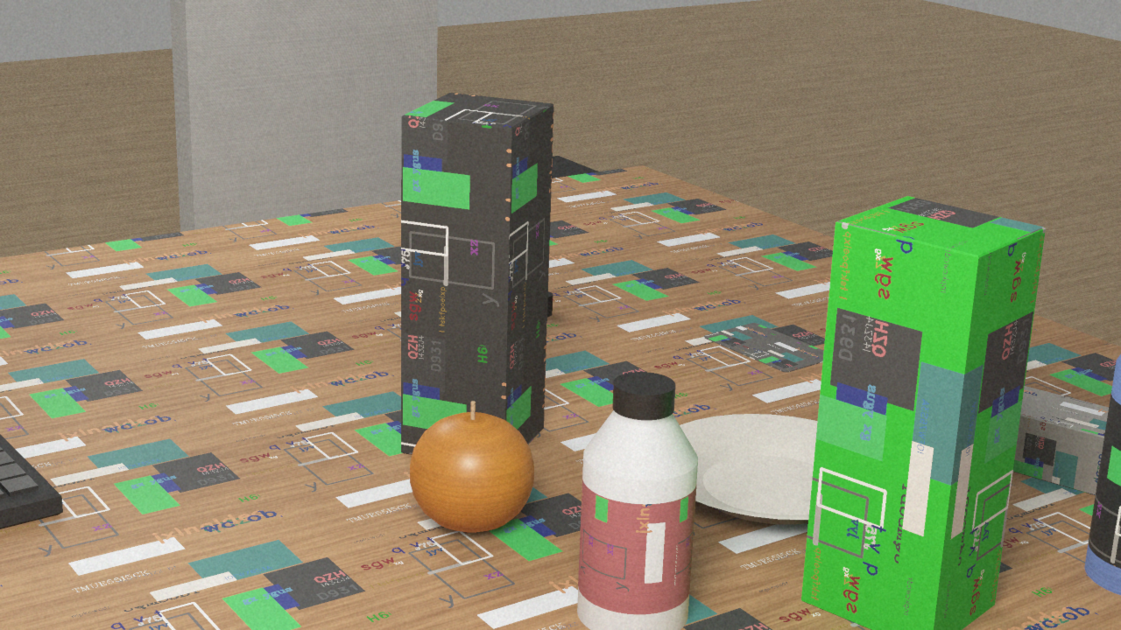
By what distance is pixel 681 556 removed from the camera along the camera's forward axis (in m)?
0.821

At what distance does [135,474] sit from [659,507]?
34.8 centimetres

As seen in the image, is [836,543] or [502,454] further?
[502,454]

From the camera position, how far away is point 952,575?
81.9 cm

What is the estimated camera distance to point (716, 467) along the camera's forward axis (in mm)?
1011

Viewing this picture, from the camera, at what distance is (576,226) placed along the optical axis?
149.4 centimetres

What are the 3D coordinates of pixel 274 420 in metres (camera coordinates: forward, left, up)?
(1.067, 0.181, -0.067)

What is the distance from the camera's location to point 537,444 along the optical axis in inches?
41.15

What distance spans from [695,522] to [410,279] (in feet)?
0.715

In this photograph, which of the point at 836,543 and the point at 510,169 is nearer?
the point at 836,543

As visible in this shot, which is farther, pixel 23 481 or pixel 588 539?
pixel 23 481

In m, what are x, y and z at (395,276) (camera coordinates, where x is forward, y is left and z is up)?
(1.346, 0.132, 0.031)

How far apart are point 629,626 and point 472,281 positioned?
0.797 ft

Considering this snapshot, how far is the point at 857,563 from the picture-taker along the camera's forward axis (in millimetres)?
838

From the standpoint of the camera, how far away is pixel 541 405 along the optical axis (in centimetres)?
105.6

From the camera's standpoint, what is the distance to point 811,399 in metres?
1.129

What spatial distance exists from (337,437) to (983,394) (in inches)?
16.67
